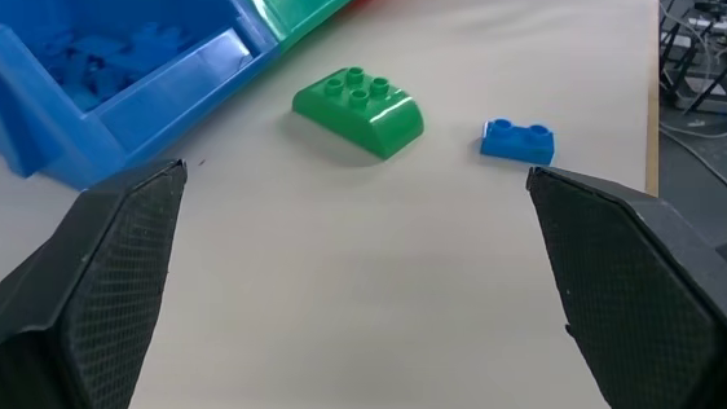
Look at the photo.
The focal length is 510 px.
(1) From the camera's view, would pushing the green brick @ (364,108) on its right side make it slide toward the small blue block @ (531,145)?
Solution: no
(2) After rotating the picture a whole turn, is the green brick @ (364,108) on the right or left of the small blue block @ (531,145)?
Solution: left
